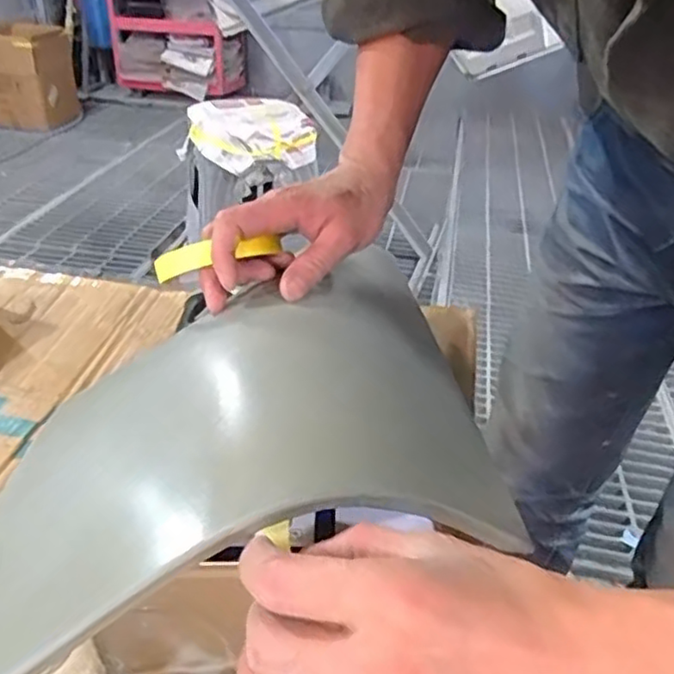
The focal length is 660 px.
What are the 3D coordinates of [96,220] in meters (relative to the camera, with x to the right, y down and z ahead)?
(-0.810, -0.392, 2.208)

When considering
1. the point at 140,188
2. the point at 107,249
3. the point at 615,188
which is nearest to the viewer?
the point at 615,188

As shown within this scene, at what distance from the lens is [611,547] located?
1256mm

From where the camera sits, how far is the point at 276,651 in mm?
215

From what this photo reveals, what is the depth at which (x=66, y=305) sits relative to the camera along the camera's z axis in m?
0.662

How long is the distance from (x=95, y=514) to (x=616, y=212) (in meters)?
0.454

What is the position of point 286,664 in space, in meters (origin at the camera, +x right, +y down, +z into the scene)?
(-0.016, 0.106, 0.212)

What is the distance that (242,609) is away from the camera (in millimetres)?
383

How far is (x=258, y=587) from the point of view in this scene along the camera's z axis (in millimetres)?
221

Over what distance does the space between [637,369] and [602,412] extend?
0.054 meters

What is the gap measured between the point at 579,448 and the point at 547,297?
163mm

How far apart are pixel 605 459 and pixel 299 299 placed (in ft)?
1.439

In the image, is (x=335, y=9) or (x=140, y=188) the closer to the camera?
(x=335, y=9)

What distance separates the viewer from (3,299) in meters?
0.665

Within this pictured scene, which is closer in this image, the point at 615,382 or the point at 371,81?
the point at 371,81

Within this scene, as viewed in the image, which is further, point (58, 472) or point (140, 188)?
point (140, 188)

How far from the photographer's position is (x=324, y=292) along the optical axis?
16.84 inches

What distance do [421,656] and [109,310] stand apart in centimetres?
54.2

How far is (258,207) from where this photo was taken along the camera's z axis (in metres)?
0.413

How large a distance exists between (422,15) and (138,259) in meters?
1.719

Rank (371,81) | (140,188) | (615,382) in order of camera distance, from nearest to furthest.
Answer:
(371,81) → (615,382) → (140,188)

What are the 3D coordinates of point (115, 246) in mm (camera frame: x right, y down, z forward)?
(-693, -283, 2051)

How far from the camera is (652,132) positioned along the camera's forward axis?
1.031 feet
